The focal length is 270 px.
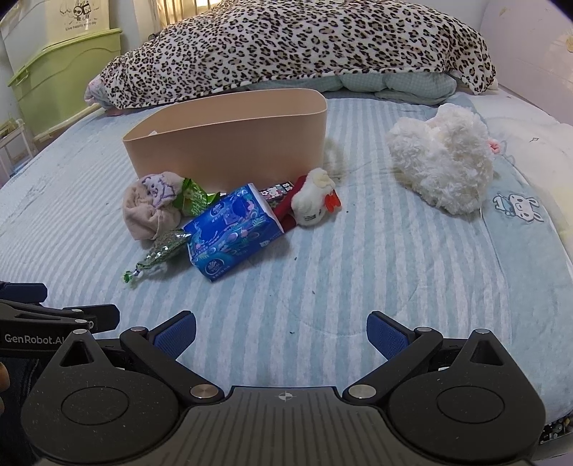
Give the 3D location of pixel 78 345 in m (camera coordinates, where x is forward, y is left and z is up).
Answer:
(0.068, 0.072, -0.033)

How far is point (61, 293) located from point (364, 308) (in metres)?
0.389

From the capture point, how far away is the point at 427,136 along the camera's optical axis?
1.000ft

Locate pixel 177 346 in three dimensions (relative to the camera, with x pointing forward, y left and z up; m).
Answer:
(0.106, 0.048, -0.042)

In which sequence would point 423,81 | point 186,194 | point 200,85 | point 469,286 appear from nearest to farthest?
point 469,286, point 186,194, point 423,81, point 200,85

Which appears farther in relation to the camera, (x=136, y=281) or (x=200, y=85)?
(x=200, y=85)

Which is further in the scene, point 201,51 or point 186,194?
point 201,51

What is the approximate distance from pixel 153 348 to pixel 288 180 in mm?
305

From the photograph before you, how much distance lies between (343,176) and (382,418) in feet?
1.254

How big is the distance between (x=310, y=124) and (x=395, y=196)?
6.07 inches

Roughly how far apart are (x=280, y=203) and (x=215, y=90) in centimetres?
68.4

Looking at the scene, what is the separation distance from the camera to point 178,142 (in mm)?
297

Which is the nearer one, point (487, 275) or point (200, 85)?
point (487, 275)

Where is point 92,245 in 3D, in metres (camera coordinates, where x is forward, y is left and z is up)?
(0.326, 0.290, 0.009)

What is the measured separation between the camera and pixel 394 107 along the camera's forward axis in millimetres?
622

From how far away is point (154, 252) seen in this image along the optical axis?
0.268 m

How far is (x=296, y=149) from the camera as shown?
31.7cm

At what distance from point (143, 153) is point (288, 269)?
9.74 inches

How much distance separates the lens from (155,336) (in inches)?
3.55

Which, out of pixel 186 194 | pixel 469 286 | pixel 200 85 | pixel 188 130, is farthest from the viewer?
pixel 200 85

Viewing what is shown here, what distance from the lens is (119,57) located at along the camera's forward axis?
2.503 feet

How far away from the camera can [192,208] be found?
1.087 feet

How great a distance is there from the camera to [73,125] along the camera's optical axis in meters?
0.870
